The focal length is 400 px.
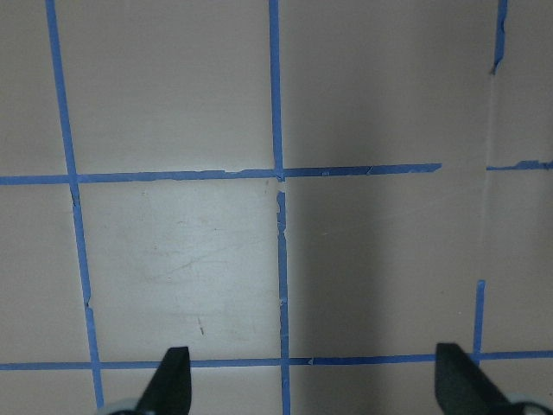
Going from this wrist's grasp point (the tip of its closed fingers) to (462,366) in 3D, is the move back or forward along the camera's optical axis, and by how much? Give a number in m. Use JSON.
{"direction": "back", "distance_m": 0.034}

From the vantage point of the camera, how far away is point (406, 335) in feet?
1.644

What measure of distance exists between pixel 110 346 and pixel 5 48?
0.367 meters

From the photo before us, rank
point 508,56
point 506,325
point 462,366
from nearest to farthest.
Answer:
point 462,366 < point 508,56 < point 506,325

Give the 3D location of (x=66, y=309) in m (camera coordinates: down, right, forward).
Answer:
(0.128, -0.266, 0.496)

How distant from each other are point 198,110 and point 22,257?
28.0cm

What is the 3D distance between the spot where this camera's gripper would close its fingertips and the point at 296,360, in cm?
37.3

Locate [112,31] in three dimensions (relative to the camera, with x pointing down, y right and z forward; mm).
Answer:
(-191, -182, 434)

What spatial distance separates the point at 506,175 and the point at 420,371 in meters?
0.264

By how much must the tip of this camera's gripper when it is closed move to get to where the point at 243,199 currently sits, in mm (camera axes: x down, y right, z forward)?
(-67, -55, 308)

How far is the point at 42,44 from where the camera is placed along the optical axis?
17.17 inches

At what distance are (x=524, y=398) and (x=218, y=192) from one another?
18.76 inches

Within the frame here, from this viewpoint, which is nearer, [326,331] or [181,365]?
[181,365]

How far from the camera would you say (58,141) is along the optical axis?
1.497 feet

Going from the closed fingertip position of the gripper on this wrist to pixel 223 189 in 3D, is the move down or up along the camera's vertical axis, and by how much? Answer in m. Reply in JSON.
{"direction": "up", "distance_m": 0.078}

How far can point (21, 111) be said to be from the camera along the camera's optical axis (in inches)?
17.71

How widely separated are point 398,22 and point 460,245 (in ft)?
0.871

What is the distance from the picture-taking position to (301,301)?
493 mm

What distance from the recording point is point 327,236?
0.477 metres

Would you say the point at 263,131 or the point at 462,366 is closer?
the point at 462,366

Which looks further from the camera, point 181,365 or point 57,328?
point 57,328

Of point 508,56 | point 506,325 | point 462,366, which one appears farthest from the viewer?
point 506,325

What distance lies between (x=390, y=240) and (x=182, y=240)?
248 millimetres

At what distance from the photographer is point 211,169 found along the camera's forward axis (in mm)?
463

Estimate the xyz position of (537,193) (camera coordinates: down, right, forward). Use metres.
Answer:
(-0.016, 0.302, 0.467)

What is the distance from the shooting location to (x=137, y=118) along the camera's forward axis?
1.481ft

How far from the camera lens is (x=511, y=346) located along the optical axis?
504mm
